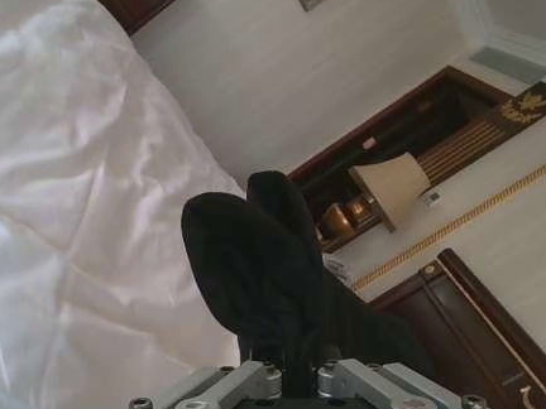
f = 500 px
- How far is the spot at x=258, y=8 away from the spot at x=439, y=317 in metres? Round it.
- Approx. 2.3 m.
- Depth to the spot at x=470, y=88, please. Give it in metres. Round it.
- Approx. 3.5 m.
- What distance is the spot at x=439, y=317 from the camera at in metres? Round it.
- Approx. 2.2 m.
- Tell me how far into the scene the spot at x=258, y=8 sits, measured from the camera. Give it in metres. Round it.
- Approx. 3.4 m.
- From where the camera sits, does the spot at x=268, y=157 lie nearer than the spot at x=410, y=215? (Y/N)
- N.
- Camera distance of the spot at x=503, y=23 in metres? Round it.
- Approx. 3.6 m.
- Estimate the camera's range to the spot at x=259, y=66. Give it in metres. Round it.
- Approx. 3.6 m.
